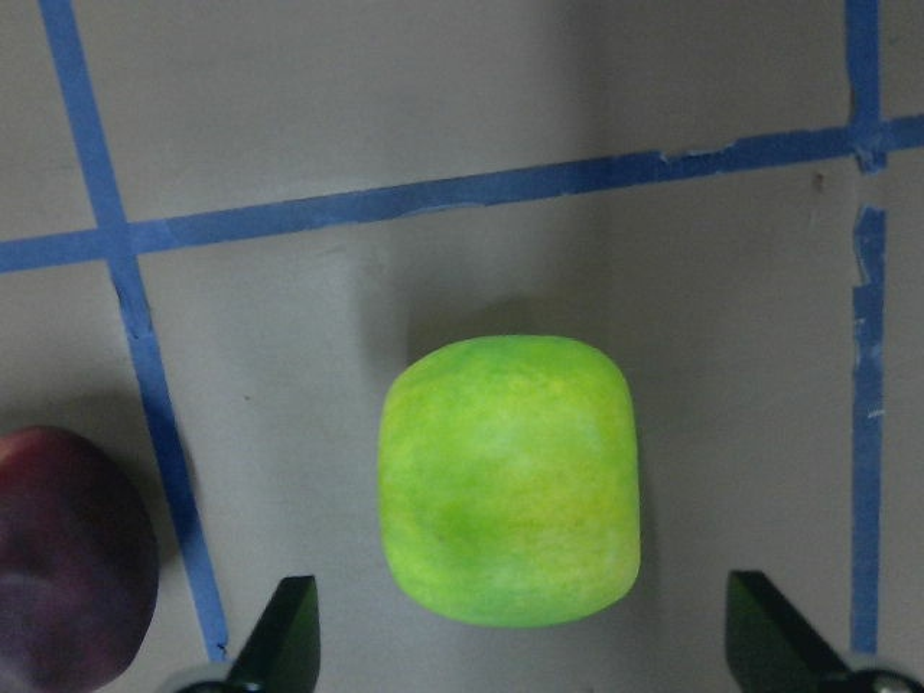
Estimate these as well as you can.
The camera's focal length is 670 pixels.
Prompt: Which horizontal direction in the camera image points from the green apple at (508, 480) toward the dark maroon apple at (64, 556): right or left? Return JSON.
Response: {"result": "left"}

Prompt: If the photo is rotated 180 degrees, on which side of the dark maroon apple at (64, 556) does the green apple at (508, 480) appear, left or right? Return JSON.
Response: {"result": "left"}

